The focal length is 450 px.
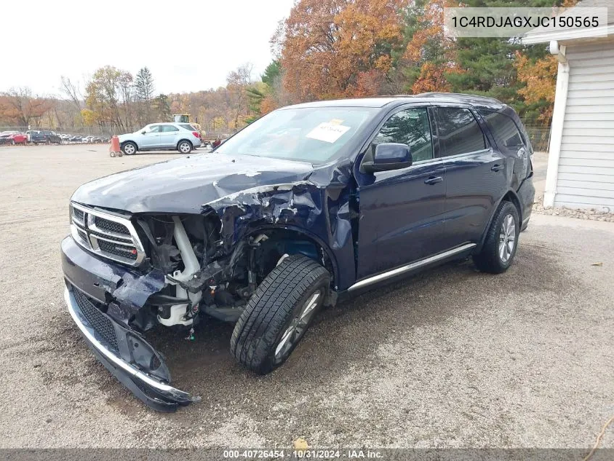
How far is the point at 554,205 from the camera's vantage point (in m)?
9.01

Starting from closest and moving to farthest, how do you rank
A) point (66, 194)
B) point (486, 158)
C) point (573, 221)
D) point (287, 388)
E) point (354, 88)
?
point (287, 388), point (486, 158), point (573, 221), point (66, 194), point (354, 88)

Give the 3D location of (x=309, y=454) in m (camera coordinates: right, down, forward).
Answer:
(0.01, 1.14, 2.31)

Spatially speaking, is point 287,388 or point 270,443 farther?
point 287,388

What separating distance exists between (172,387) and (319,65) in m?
37.2

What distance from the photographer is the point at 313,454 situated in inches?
91.0

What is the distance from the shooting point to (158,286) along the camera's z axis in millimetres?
2540

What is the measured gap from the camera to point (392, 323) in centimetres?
379

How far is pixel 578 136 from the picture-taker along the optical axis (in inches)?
338

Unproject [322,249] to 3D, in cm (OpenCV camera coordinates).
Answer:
(11, 13, 316)

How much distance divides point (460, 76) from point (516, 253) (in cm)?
2582

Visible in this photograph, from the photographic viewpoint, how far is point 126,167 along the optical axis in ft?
54.3

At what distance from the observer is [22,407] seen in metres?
2.64

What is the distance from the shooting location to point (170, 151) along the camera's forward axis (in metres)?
27.3

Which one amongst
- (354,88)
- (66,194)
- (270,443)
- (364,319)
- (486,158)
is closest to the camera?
(270,443)

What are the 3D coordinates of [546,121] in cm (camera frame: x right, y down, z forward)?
(1399, -637, 2640)

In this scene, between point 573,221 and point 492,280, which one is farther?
point 573,221

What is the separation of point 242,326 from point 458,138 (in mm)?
2830

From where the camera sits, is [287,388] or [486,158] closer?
[287,388]

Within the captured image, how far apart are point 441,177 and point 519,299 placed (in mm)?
1470

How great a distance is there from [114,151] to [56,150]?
13.6 metres

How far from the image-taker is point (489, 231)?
4.77 meters

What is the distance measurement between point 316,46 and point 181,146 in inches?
763
